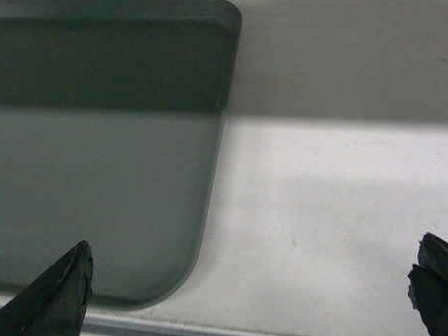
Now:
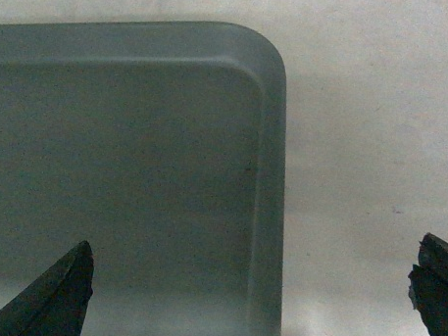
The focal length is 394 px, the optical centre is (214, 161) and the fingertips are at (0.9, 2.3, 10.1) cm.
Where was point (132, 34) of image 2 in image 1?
[159, 2]
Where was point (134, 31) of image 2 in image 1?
[160, 1]
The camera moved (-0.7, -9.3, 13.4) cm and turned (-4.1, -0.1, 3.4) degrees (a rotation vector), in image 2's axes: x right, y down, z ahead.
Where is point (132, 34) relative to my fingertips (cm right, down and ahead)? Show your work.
Match in image 1: (159, 2)
Lens distortion: small
Without the rotation = (159, 2) rotated by (4.1, 0.1, -3.4) degrees = (147, -28)
Shift in y = -28 − 34 = -62 px
Pixels from centre = -28 − 161 = -189 px
Depth = (focal length × move down − pixels from centre × move ahead) ÷ shift = (394 × (-9.3) − (-189) × 13.4) ÷ (-62) = (-3664.2 − (-2532.6)) ÷ (-62) = -1131.6 ÷ (-62) = 18.3 cm
Right of the camera = (x − centre x) × depth ÷ focal length = (132 − 214) × 18.3 ÷ 394 = -3.8 cm
Down from the camera = (y − centre y) × depth ÷ focal length = (34 − 161) × 18.3 ÷ 394 = -5.9 cm
From the fingertips = (right, down, depth) − fingertips = (-3.8, -5.9, 18.3) − (0.9, 2.3, 10.1) = (-4.7, -8.2, 8.2) cm
Between the fingers? no
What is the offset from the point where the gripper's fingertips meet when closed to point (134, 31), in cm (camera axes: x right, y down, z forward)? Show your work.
Match in image 1: (160, 1)
Lens distortion: small
Without the rotation = (160, 1) rotated by (4.1, 0.1, -3.4) degrees = (148, -29)
Shift in y = -29 − 31 = -60 px
Pixels from centre = -29 − 161 = -190 px
Depth = (focal length × move down − pixels from centre × move ahead) ÷ shift = (394 × (-9.3) − (-190) × 13.4) ÷ (-60) = (-3664.2 − (-2546)) ÷ (-60) = -1118.2 ÷ (-60) = 18.6 cm
Right of the camera = (x − centre x) × depth ÷ focal length = (134 − 214) × 18.6 ÷ 394 = -3.8 cm
Down from the camera = (y − centre y) × depth ÷ focal length = (31 − 161) × 18.6 ÷ 394 = -6.1 cm
From the fingertips = (right, down, depth) − fingertips = (-3.8, -6.1, 18.6) − (0.9, 2.3, 10.1) = (-4.7, -8.4, 8.5) cm
Between the fingers? no
